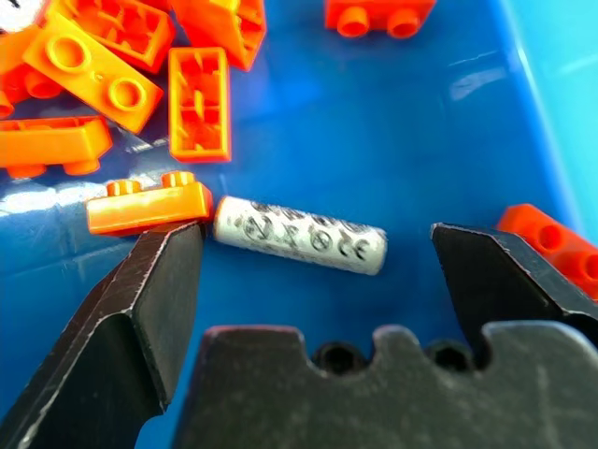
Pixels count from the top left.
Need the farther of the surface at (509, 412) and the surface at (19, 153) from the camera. The surface at (19, 153)
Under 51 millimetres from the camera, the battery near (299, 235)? No
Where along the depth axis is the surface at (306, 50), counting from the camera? 118 millimetres
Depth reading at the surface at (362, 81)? 118 millimetres
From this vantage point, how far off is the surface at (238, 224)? 102 millimetres
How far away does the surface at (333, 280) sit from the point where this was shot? 113 millimetres
